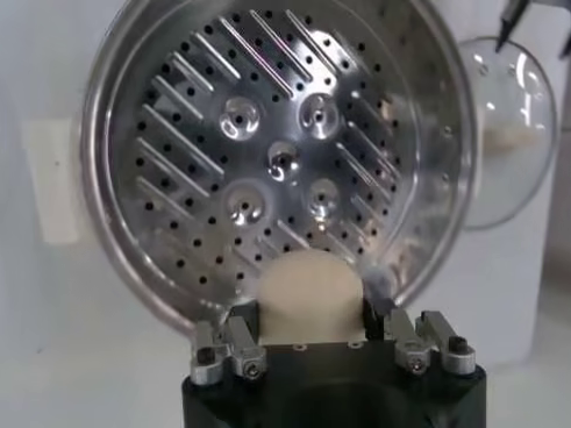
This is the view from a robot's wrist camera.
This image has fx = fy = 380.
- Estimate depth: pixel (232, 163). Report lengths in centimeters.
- approx. 32.8cm
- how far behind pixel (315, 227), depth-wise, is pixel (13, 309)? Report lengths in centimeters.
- approx. 7.1cm
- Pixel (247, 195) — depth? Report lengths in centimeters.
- approx. 33.7cm
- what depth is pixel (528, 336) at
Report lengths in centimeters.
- approx. 69.1cm
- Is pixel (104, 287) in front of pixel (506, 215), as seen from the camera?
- yes
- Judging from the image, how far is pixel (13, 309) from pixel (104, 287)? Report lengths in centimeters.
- approx. 9.6cm
